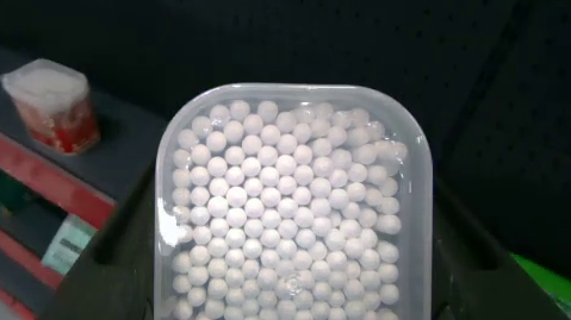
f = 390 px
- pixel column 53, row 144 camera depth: 43.7 cm
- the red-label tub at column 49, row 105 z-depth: 39.8 cm
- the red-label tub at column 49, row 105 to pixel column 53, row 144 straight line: 6.0 cm
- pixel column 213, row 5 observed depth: 56.6 cm
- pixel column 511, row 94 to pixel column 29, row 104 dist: 52.9 cm
